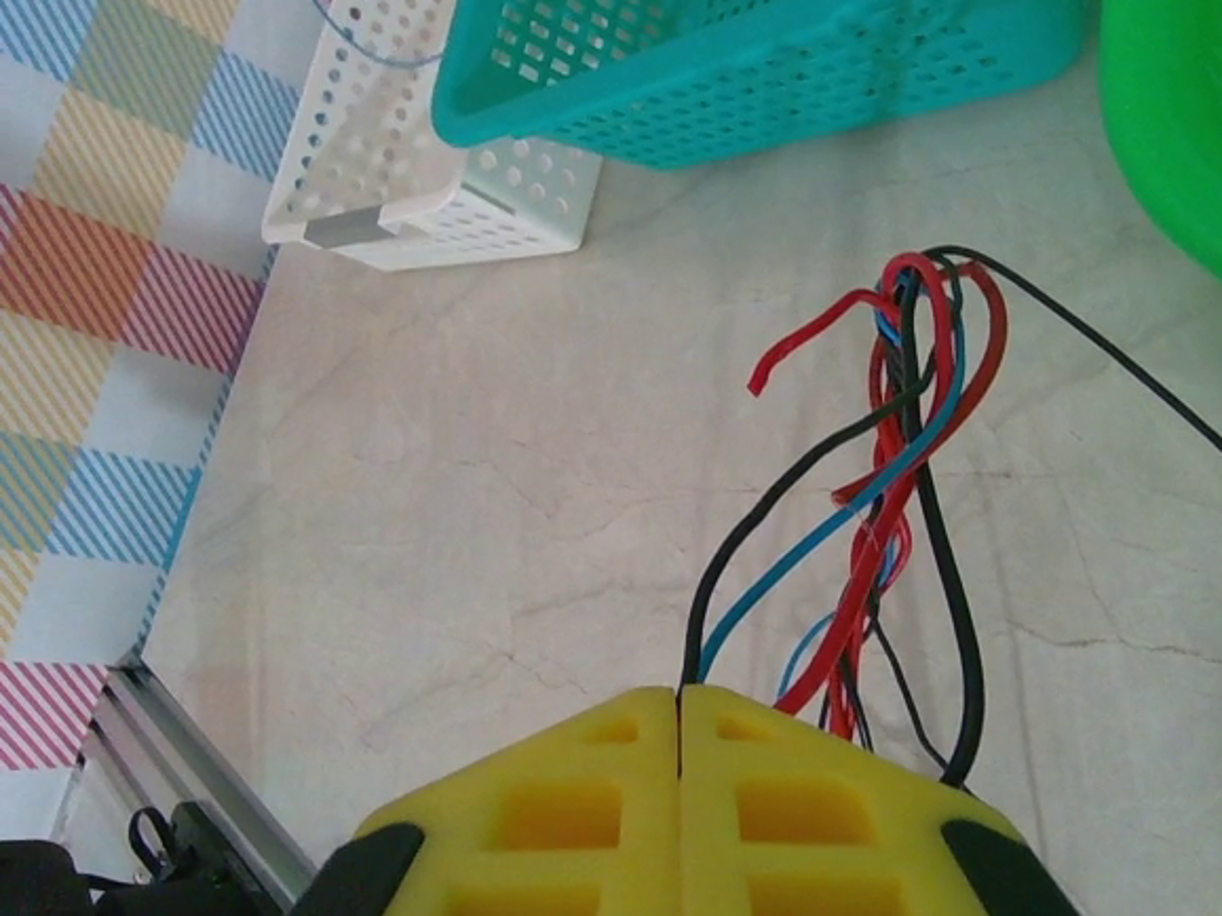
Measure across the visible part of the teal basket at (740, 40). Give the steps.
True size ≈ 24.3 cm
Edge pixels: (450, 40), (1081, 40)
Apparent size = 1081 - 450 = 631 px
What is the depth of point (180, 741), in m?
0.57
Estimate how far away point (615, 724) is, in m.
0.08
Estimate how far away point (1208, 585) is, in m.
0.22
